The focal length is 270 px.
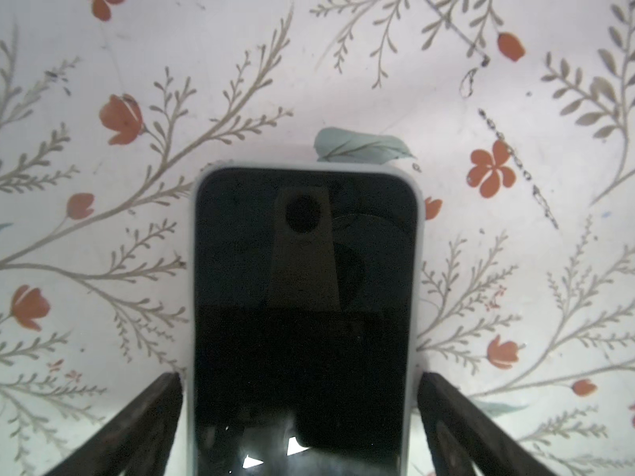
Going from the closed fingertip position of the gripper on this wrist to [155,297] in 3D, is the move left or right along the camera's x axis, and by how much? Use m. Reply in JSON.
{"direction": "left", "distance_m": 0.050}

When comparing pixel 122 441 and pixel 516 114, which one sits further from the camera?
pixel 516 114

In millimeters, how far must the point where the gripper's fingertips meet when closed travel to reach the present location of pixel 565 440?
90

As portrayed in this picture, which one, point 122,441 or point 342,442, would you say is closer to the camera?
point 122,441

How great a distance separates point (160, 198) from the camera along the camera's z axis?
8.5cm

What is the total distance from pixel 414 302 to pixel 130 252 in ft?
0.310

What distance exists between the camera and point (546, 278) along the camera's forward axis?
9.0cm

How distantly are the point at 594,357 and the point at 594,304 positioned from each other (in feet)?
0.056

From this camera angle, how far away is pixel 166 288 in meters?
0.088

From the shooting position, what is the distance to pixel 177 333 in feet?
0.293

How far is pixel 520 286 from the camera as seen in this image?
90 millimetres

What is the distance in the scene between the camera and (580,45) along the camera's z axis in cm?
8.3

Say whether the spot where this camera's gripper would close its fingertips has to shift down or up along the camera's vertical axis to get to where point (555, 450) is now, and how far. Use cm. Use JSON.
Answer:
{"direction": "down", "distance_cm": 1.8}

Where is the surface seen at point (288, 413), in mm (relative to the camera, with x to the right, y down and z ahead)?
(-10, 52, 85)

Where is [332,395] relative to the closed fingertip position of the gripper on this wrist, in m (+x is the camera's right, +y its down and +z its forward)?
(0.010, -0.003, -0.010)

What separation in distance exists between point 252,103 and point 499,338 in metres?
0.107

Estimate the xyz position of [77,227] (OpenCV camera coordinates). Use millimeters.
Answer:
(-81, -3, 86)

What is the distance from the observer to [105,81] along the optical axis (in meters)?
0.081

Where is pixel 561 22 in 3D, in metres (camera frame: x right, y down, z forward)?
(0.072, -0.059, 0.082)

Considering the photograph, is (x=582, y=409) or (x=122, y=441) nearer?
(x=122, y=441)

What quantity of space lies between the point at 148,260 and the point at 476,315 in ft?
0.360

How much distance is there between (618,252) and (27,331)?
7.83 inches

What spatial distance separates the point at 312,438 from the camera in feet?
0.283

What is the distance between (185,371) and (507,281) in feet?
0.365

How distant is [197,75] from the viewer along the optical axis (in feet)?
0.268
